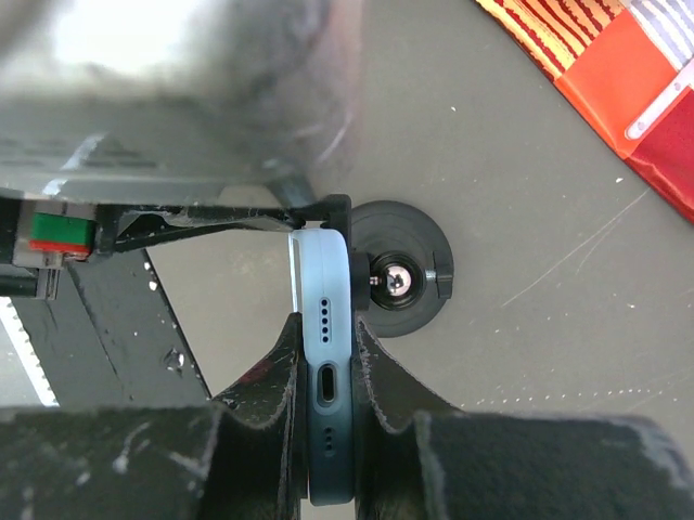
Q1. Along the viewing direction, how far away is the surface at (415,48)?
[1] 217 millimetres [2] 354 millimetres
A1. [2]

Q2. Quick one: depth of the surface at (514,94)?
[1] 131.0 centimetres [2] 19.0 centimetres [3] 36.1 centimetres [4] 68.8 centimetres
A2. [3]

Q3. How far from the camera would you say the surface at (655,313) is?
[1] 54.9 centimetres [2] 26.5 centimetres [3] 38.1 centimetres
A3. [3]

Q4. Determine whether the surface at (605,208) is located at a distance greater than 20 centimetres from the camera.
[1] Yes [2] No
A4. [1]

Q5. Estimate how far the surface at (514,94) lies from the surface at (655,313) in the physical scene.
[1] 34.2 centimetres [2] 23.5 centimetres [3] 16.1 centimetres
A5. [2]

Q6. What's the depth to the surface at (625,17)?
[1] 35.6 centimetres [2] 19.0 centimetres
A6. [1]

